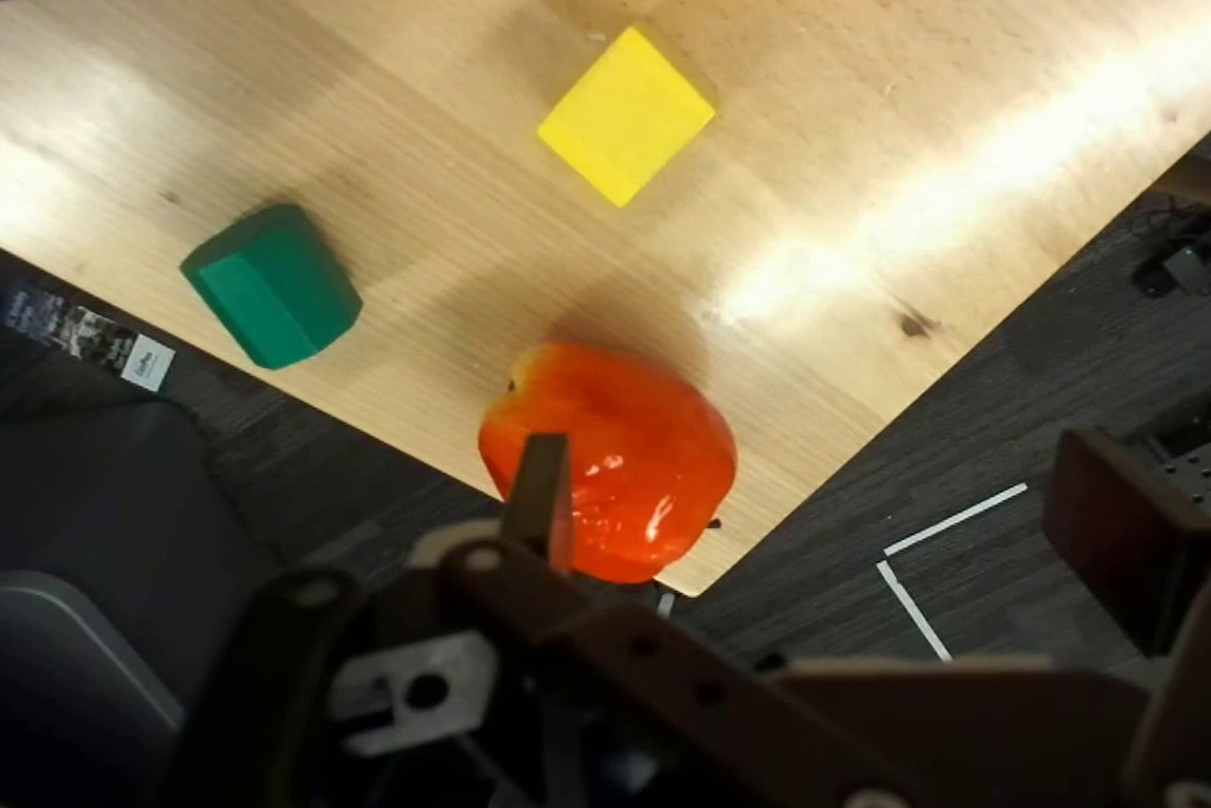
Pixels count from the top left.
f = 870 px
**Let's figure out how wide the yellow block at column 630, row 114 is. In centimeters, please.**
4.1 cm, roughly.

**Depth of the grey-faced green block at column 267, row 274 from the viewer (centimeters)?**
Roughly 26.6 cm from the viewpoint.

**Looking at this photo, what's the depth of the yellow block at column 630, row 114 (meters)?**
Around 0.253 m.

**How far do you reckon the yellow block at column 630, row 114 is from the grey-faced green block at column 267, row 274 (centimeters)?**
About 12.1 cm.

